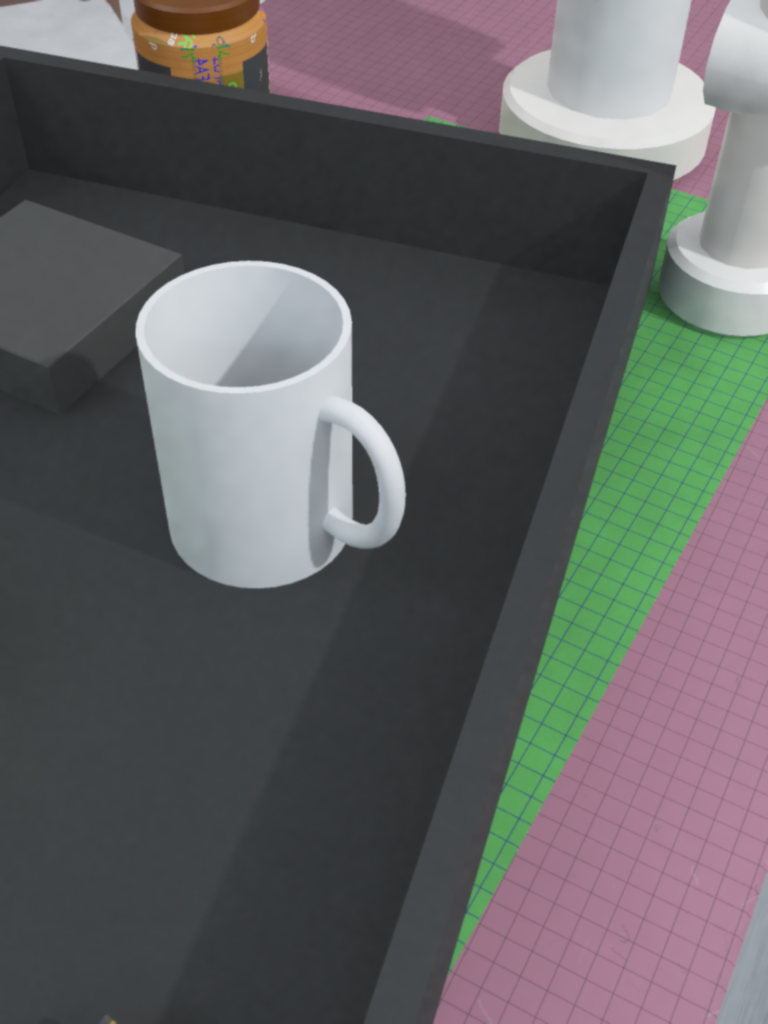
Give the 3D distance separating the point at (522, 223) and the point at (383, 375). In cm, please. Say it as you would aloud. Thirteen centimetres.
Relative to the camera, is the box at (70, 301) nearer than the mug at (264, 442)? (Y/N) N.
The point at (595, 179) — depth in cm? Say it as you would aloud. Sixty-one centimetres.
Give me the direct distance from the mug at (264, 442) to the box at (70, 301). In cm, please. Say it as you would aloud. Twenty centimetres.
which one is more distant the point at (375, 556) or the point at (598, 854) The point at (375, 556).
